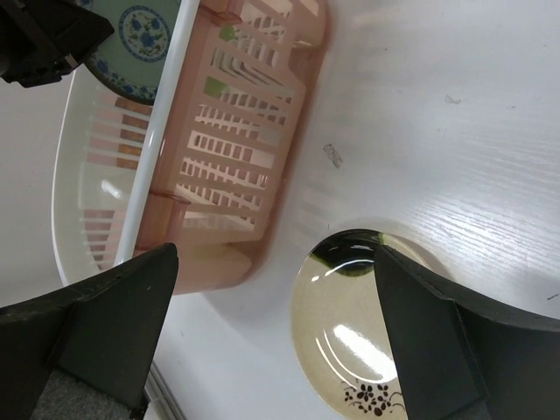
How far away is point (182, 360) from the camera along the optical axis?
1.575 feet

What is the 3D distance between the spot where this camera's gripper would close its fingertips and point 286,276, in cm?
21.6

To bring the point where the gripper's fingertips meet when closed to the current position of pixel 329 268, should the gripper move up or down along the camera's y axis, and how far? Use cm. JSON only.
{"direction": "down", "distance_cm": 3.5}

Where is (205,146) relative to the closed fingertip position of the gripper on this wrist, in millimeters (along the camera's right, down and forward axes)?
(-60, -68, 127)

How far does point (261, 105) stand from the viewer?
31.0 cm

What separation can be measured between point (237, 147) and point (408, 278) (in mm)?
227

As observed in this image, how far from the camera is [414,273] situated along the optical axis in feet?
0.35

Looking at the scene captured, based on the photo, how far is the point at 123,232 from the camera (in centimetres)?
24.8

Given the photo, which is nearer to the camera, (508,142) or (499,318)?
(499,318)

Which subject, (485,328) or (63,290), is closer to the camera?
(485,328)

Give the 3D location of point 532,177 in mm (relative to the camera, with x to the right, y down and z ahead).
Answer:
(156, -19, 217)

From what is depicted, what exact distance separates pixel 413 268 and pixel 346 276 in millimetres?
193

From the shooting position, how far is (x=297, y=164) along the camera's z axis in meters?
0.37

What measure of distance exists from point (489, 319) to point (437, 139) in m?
0.22

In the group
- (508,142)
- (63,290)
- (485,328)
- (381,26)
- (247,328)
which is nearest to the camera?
(485,328)

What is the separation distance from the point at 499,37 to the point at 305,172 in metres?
0.20

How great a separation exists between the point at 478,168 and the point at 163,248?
0.709 feet

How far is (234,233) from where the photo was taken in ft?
1.08

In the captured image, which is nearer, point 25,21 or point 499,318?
point 499,318

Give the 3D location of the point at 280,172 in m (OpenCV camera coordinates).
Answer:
(-0.008, -0.036, 0.354)

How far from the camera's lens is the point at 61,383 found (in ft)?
0.24

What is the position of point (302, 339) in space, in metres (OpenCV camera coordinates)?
(0.013, 0.122, 0.315)

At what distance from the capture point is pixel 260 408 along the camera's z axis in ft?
1.18

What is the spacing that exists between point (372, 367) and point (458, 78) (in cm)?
23.4

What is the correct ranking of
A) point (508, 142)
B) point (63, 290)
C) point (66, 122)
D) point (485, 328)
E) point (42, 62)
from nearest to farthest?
point (485, 328) < point (63, 290) < point (508, 142) < point (42, 62) < point (66, 122)

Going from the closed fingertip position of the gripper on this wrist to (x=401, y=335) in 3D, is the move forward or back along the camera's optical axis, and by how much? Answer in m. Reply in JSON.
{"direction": "back", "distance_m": 0.035}

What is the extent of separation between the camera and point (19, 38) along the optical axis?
0.805ft
